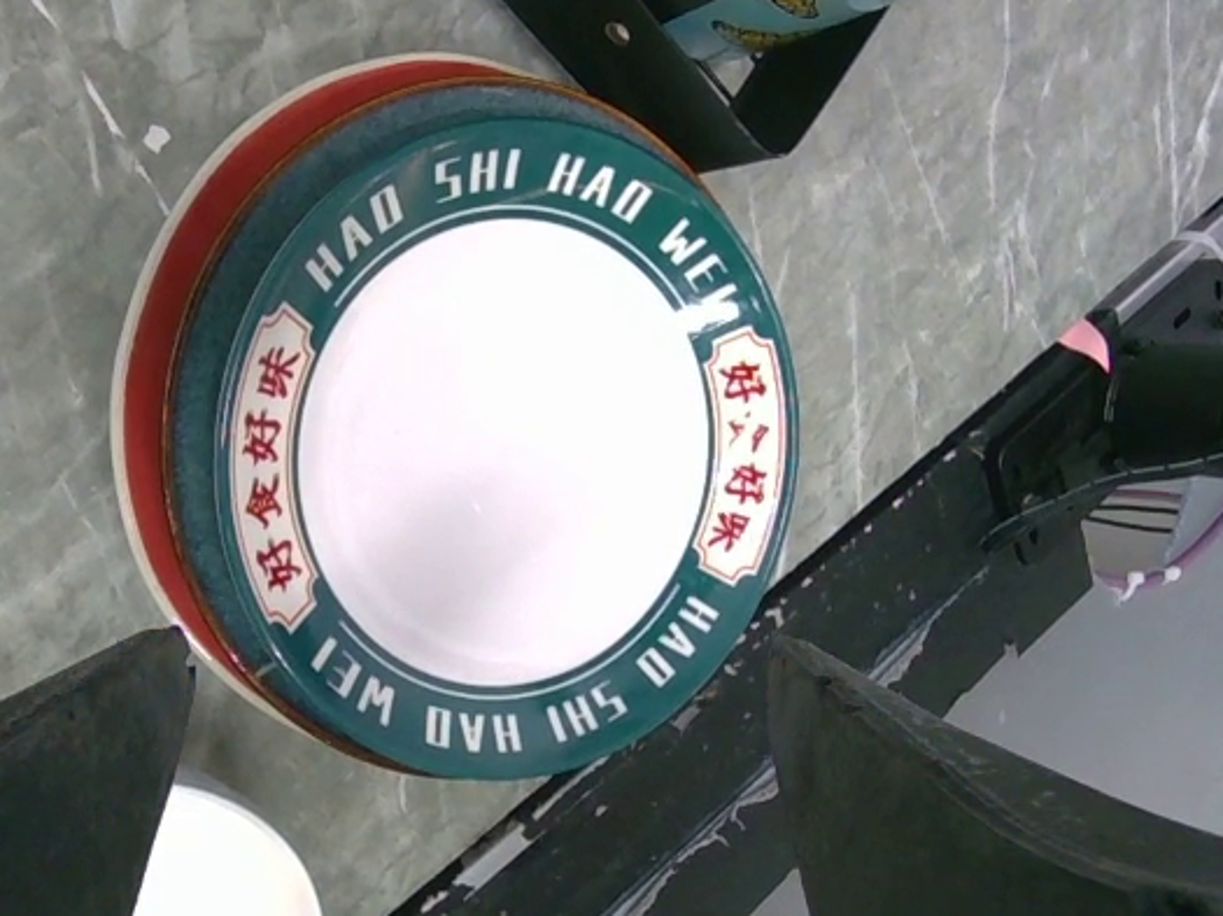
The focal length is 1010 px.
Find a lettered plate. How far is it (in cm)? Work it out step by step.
Position in the image: (506, 423)
Opposite edges: (505, 120), (505, 777)
Span in the image = 777 - 120 = 657 px
Actual span ≈ 19.7 cm
Distance = focal length * actual span / span in the image = 1010 * 19.7 / 657 = 30.3 cm
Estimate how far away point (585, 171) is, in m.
0.304
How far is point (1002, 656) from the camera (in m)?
0.501
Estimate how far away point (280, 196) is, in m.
0.262
